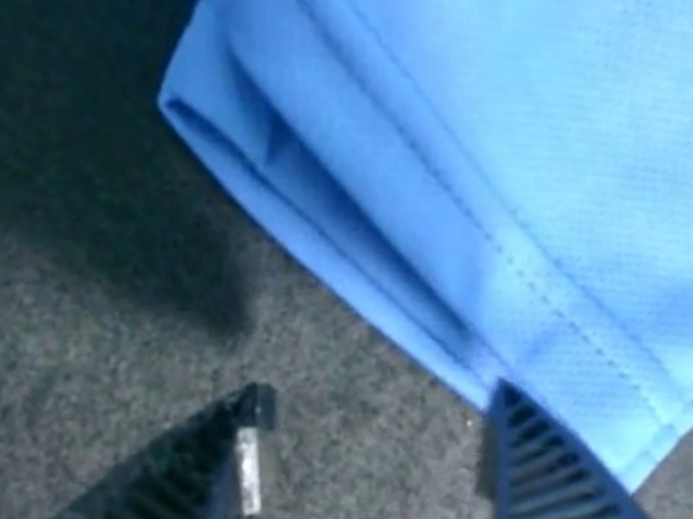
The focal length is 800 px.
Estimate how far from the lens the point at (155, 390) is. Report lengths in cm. 13.3 cm.
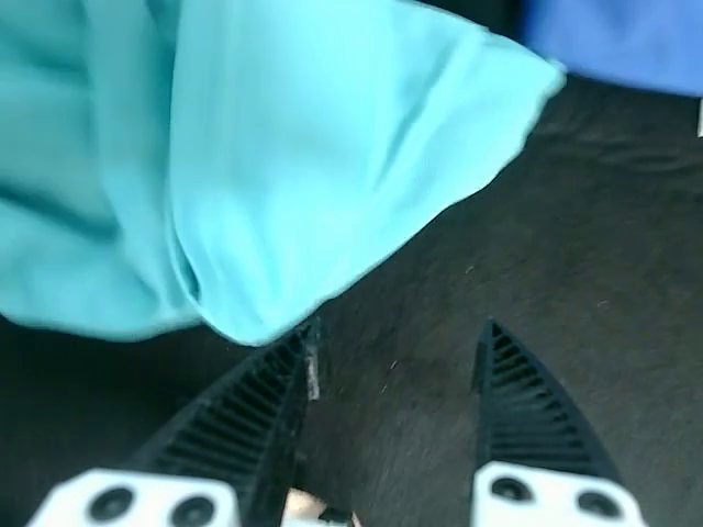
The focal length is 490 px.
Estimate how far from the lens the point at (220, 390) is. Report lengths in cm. 10.2 cm.
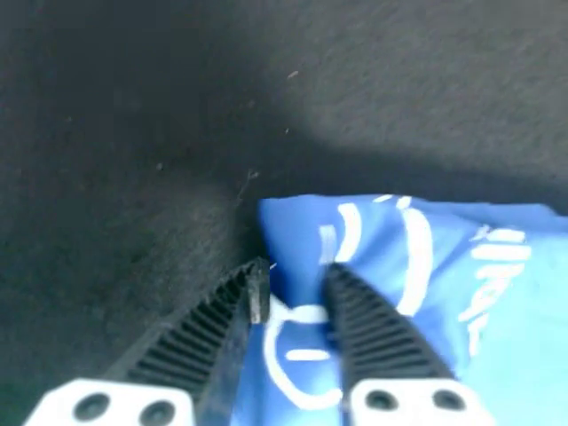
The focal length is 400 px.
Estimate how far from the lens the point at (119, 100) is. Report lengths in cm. 15.0 cm.
